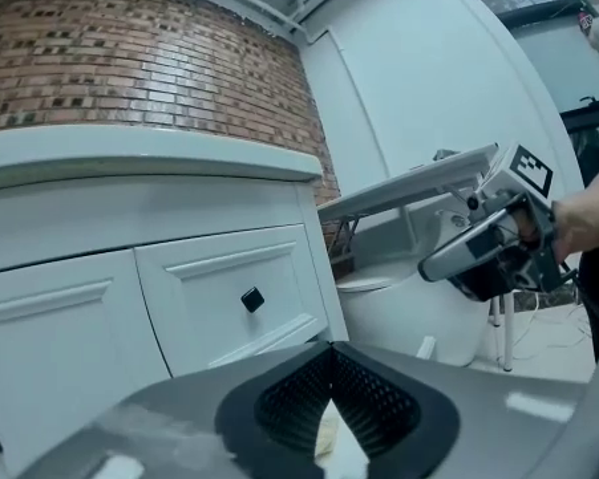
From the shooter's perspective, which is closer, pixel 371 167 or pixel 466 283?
pixel 466 283

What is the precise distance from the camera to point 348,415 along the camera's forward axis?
82 millimetres

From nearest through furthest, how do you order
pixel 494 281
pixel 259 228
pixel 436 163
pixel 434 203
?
pixel 494 281 → pixel 259 228 → pixel 436 163 → pixel 434 203

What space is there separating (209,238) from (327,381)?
24.4cm

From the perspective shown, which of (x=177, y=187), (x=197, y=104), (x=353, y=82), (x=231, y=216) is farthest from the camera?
(x=353, y=82)

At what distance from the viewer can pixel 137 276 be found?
208mm

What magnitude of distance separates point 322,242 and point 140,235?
1.069 ft

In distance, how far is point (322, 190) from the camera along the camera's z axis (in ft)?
4.006

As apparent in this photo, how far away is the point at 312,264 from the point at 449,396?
357 mm

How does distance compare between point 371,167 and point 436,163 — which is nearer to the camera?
point 436,163

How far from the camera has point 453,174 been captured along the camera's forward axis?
19.24 inches

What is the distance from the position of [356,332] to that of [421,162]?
3.078 ft

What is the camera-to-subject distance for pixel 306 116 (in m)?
1.270

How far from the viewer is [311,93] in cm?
137.4

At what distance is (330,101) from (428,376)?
1.618 m

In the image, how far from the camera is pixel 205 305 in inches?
9.99

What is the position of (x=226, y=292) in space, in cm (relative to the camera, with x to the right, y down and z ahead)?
(-10.5, 7.6, 27.7)

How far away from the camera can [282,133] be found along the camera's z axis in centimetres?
108.9

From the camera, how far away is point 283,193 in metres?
0.389

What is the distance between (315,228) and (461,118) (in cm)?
106.0

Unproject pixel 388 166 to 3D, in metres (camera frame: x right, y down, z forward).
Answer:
(0.522, -0.437, 1.075)

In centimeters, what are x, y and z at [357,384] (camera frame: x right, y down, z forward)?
(2.5, 6.6, 7.7)

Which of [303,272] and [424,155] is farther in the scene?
[424,155]
